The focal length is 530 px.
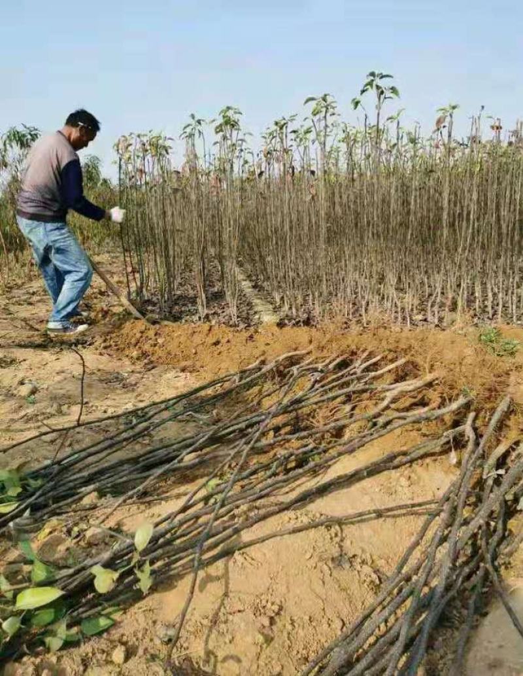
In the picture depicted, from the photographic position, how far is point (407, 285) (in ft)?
12.7

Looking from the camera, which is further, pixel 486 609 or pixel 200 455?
pixel 200 455

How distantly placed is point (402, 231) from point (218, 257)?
1.48 meters

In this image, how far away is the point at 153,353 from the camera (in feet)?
11.2

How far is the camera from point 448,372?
2064 mm

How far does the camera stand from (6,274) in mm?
6273

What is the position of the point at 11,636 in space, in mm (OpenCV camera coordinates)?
(-574, 684, 1227)

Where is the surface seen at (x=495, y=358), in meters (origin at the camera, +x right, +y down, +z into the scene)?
(0.93, 0.08, 2.11)

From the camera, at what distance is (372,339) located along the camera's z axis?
244cm

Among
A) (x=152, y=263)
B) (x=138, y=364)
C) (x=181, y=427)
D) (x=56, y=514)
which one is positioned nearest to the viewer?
(x=56, y=514)

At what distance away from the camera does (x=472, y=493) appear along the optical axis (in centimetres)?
171

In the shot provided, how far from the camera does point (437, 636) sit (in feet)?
4.47

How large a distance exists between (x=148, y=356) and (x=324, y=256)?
4.61ft

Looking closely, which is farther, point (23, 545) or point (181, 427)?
point (181, 427)

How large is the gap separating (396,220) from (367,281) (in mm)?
481

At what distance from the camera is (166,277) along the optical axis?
441cm

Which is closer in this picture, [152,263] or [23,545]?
[23,545]

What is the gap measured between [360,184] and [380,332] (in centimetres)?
162

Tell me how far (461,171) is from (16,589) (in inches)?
159

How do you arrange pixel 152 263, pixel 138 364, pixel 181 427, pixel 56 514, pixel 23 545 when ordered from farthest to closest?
pixel 152 263 > pixel 138 364 > pixel 181 427 > pixel 56 514 > pixel 23 545

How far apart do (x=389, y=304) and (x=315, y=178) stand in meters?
1.13

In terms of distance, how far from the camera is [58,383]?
2764 mm

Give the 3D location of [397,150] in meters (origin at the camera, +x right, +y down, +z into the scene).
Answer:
(0.99, -1.37, 3.92)
